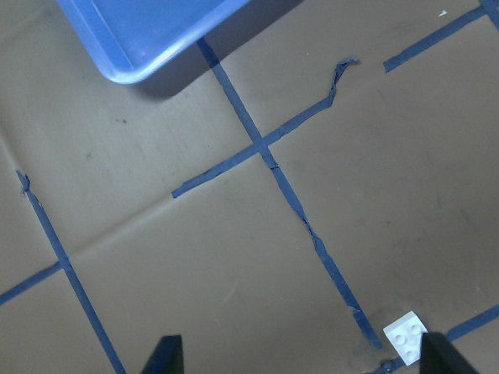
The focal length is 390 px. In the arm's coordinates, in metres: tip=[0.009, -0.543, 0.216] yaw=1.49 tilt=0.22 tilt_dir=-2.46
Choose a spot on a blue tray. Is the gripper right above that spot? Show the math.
Blue tray: at (129, 37)
Where the gripper would land: (318, 277)
Offset right in the picture ≈ -0.185 m
Offset up in the picture ≈ 0.244 m
Picture right, in the arm's axes = (cos(yaw), sin(yaw)) = (cos(1.49), sin(1.49)) = (0.081, 0.997)
Picture up, in the arm's axes = (-sin(yaw), cos(yaw)) = (-0.997, 0.081)
Move = offset right × picture right + offset up × picture up = -0.185 × (0.081, 0.997) + 0.244 × (-0.997, 0.081) = (-0.258, -0.165) m
New position = tip + move = (0.009, -0.543) + (-0.258, -0.165) = (-0.249, -0.708) m
Distance to move = √((-0.258)² + (-0.165)²) = 0.306 m
Lined up (within 0.02 m)? 0.306 ≥ 0.02, so no
